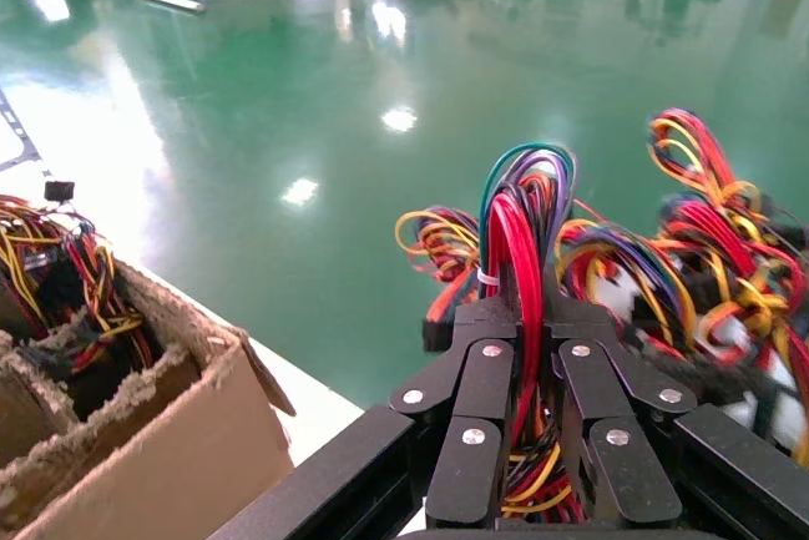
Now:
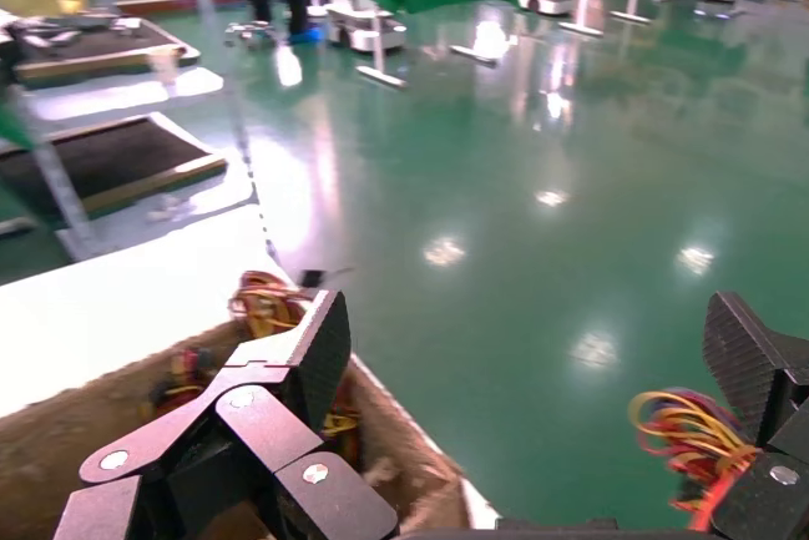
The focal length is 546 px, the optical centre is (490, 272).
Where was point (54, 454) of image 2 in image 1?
out of view
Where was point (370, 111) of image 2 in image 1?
[170, 43]
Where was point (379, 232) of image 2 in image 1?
[210, 175]
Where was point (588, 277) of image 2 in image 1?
[438, 186]
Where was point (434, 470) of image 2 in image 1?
[217, 339]
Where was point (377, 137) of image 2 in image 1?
[188, 72]
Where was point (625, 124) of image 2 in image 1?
[456, 29]
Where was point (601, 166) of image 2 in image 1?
[437, 75]
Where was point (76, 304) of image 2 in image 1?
out of view
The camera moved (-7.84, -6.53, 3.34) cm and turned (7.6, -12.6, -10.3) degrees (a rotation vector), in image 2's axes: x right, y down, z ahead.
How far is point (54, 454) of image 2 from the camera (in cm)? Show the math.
Match in image 1: out of view, so can't triangulate
Depth by eye ~ 41.6 cm
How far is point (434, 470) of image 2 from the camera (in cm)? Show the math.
Match in image 1: (217, 339)
Lens distortion: small
Without the rotation = (217, 339) rotated by (-7.6, 12.6, 10.3) degrees = (337, 368)
Disparity in y = 368 - 470 = -102 px
Pixels from centre = 368 - 272 = 96 px
Depth = (focal length * move down - pixels from centre * move ahead) / disparity = (546 * (-6.53) - 96 * 3.34) / (-102) = (-3565.38 - 320.64) / (-102) = -3886.02 / (-102) = 38.1 cm
